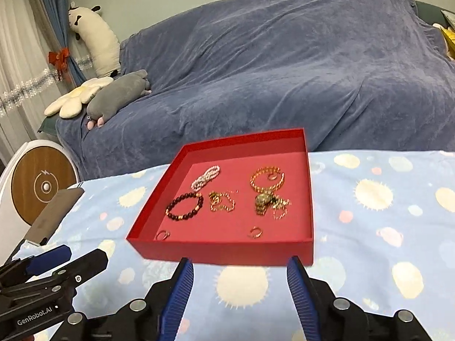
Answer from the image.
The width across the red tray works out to 24.9 centimeters.
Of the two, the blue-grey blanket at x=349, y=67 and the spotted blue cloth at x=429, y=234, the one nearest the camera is the spotted blue cloth.
